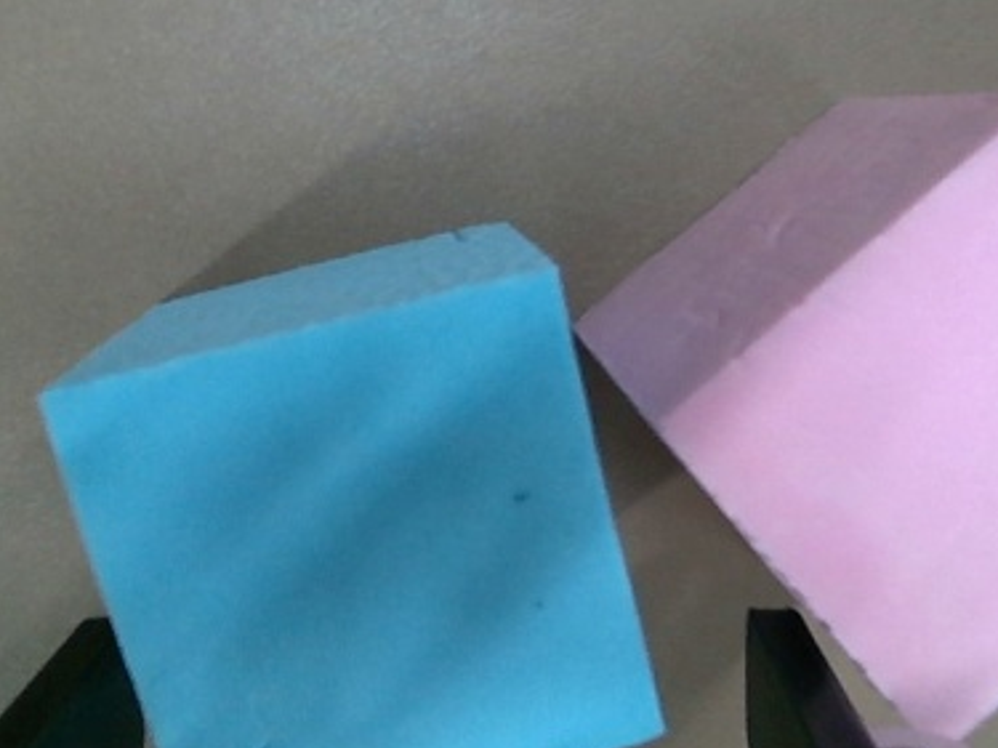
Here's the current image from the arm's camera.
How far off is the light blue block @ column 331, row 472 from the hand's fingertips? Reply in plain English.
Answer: Distance is 64 mm.
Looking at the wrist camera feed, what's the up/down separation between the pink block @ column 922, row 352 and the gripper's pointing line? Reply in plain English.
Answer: Jog 54 mm up.
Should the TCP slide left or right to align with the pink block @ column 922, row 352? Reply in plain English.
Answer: Right.
